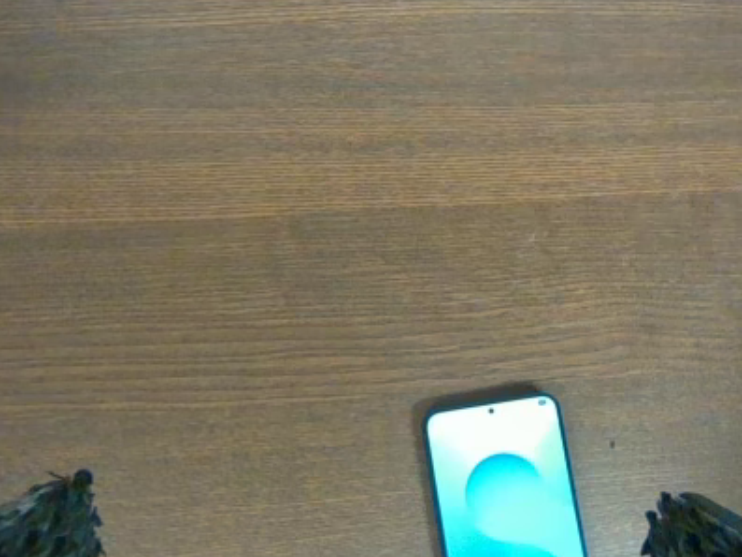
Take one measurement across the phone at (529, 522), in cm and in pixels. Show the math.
Physical span ≈ 7.5 cm
Endpoints: (442, 537), (578, 515)
Span in pixels = √((578 - 442)² + (537 - 515)²) = 138 px
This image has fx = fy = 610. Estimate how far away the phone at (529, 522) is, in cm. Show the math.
Distance = focal length · physical span / span in pixels = 610 · 7.5 / 138 = 33.2 cm
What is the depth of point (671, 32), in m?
0.39
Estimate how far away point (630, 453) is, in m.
0.34
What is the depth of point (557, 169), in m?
0.36
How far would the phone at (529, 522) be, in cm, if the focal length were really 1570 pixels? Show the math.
Distance = focal length · physical span / span in pixels = 1570 · 7.5 / 138 = 85.3 cm
